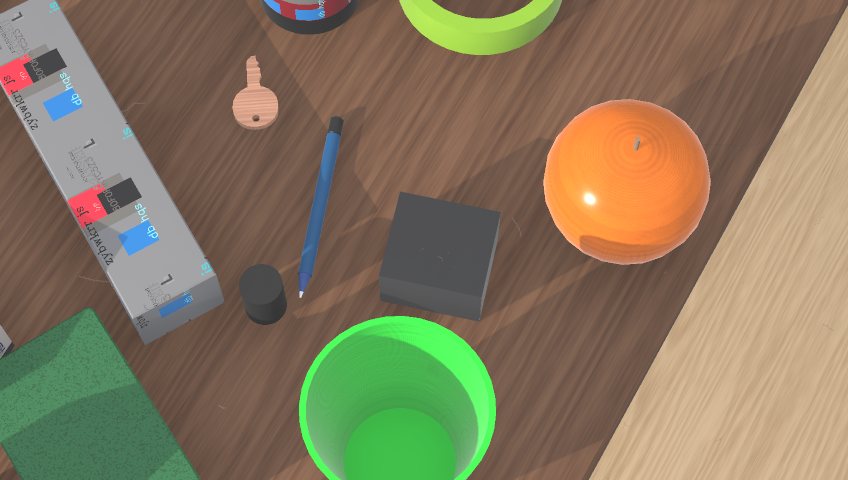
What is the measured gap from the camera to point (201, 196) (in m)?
0.862

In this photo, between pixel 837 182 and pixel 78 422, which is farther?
pixel 837 182

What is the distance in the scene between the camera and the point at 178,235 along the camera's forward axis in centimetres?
80.9

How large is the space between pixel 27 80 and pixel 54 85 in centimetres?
1.4

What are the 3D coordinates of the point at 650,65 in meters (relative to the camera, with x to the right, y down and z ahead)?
(0.123, -0.095, 0.892)

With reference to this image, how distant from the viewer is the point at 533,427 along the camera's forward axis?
813 millimetres

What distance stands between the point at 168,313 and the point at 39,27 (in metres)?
0.170

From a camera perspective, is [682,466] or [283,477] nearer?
[283,477]

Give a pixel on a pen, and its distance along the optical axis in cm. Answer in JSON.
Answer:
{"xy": [320, 202], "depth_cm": 85.2}

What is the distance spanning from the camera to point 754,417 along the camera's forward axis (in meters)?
1.760

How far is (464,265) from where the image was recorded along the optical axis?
80.9 centimetres

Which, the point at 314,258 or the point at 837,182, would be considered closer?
the point at 314,258

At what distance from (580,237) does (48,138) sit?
27.2cm

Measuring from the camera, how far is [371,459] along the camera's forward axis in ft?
2.633

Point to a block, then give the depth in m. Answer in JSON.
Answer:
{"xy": [439, 256], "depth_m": 0.811}

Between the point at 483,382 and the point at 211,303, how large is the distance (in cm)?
17.1

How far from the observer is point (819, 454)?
68.66 inches

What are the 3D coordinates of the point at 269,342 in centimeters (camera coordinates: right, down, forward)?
(-7.8, 5.2, 83.0)

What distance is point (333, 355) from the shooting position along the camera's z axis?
2.418 ft
